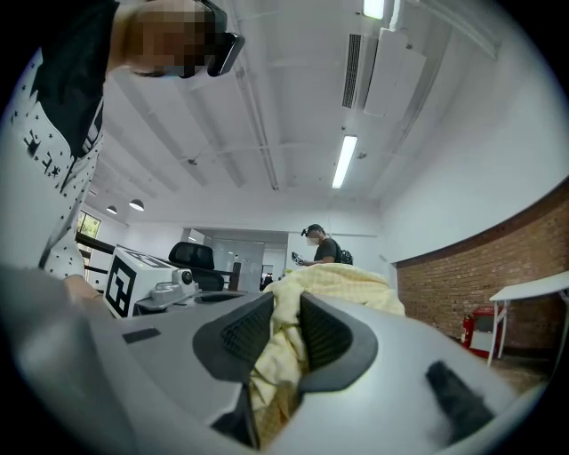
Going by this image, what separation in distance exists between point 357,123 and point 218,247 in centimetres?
610.0

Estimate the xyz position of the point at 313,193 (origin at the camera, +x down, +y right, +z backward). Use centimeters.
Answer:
(-94.2, 74.7, -374.1)

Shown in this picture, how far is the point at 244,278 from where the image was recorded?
487.5 cm

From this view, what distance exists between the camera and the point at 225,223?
372.6cm

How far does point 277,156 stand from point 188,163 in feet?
9.145

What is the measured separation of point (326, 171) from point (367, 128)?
4.627ft

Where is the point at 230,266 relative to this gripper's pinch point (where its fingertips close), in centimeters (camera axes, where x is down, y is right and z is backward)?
(158.2, -229.4, -494.4)

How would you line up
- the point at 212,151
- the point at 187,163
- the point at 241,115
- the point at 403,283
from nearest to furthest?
the point at 241,115
the point at 403,283
the point at 212,151
the point at 187,163

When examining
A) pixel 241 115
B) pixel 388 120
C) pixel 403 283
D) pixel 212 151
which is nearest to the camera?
pixel 388 120

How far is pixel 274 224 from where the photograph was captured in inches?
139.05

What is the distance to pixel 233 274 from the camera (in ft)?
9.652

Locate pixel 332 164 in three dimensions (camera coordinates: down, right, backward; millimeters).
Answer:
(-1419, 1055, -2848)

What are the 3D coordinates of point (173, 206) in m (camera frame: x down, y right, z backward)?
(-0.745, -4.374, -4.199)

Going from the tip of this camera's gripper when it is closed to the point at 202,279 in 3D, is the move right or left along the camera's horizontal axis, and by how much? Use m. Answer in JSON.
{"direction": "left", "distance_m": 0.641}

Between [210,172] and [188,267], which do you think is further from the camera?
[210,172]

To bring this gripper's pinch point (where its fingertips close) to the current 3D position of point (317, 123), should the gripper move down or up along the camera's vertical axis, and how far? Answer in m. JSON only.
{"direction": "up", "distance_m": 1.910}

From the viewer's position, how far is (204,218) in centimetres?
389.7

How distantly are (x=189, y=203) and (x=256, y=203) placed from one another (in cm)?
264.0

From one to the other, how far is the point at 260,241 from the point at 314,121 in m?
4.391

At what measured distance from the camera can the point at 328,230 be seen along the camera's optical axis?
3.311 m

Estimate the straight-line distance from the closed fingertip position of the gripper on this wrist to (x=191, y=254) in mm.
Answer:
1110

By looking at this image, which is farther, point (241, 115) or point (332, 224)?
point (332, 224)

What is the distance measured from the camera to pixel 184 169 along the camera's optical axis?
10.712 ft

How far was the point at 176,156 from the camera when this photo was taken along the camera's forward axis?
280.1 centimetres

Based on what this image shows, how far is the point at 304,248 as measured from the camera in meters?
3.252

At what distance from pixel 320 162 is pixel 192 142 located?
10.456 ft

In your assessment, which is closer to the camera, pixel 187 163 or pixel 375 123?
pixel 375 123
